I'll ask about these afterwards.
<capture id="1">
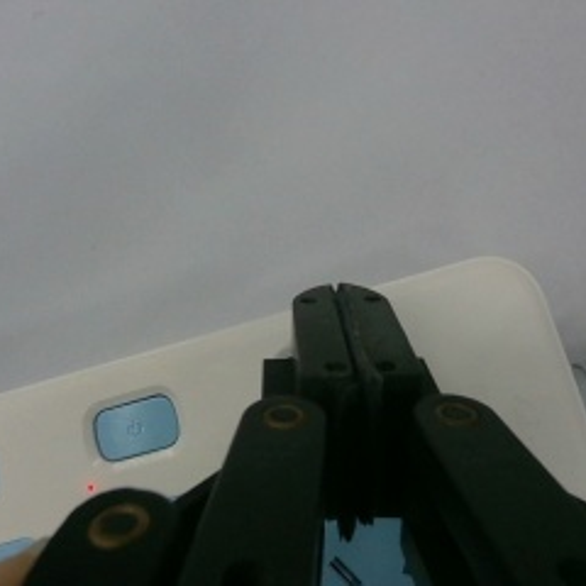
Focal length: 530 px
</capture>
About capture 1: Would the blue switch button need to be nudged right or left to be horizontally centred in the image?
Right
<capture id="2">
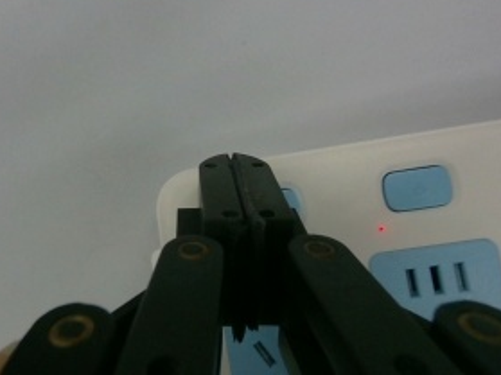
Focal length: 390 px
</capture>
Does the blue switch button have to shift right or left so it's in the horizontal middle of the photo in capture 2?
Left
